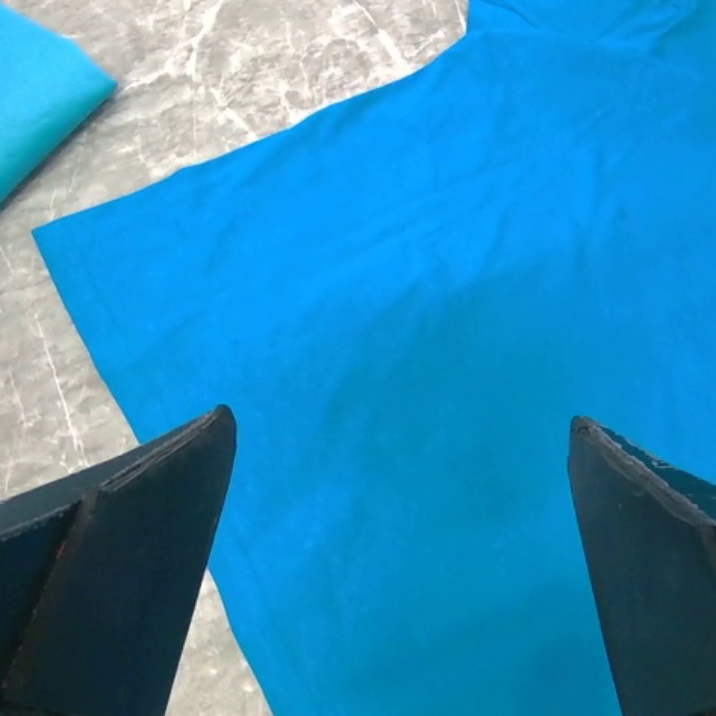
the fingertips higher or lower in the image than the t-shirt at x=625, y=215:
lower
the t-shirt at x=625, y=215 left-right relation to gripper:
right
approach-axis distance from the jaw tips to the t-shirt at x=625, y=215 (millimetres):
246
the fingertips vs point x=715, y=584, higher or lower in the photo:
higher
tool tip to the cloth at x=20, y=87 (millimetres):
379
